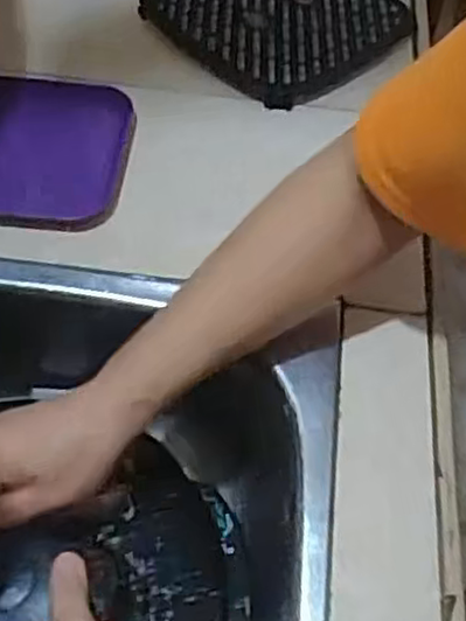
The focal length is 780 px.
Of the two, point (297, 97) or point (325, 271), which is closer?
point (325, 271)

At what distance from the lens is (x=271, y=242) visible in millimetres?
442

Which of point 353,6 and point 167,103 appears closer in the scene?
point 167,103

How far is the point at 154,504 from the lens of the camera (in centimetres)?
52.1

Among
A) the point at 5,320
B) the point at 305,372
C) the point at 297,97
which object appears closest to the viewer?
the point at 305,372

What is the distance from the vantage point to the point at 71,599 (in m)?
0.43

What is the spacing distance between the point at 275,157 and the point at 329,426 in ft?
0.85

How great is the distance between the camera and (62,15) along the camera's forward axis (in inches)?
32.39

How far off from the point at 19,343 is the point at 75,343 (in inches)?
1.65

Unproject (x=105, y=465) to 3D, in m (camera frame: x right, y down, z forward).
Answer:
(-0.072, 0.086, 0.458)

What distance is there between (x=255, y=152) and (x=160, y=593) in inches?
13.39

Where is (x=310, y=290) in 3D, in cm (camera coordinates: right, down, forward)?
(4.4, -1.2, 45.0)

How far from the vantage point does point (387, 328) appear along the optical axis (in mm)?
517

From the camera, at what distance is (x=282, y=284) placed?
445mm

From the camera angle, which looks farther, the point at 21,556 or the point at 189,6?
the point at 189,6

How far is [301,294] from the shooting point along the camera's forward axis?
45.1 cm

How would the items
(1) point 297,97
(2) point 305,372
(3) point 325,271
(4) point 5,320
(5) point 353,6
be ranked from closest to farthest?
(3) point 325,271
(2) point 305,372
(4) point 5,320
(1) point 297,97
(5) point 353,6

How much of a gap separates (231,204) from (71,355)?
17.9cm

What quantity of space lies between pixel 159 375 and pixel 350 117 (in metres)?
0.31

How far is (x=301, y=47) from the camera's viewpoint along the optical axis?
0.66 metres

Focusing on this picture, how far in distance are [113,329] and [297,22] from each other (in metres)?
0.32

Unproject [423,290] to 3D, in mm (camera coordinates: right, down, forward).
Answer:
(126, -14, 521)

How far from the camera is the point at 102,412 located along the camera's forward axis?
462 millimetres
